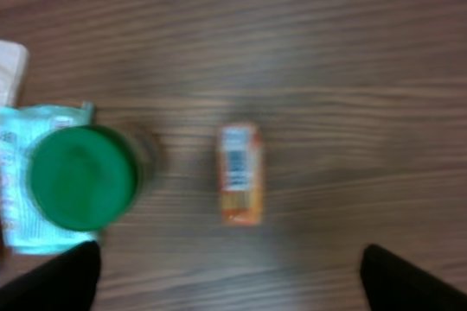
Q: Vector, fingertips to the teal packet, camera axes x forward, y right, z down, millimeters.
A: (141, -166, 36)
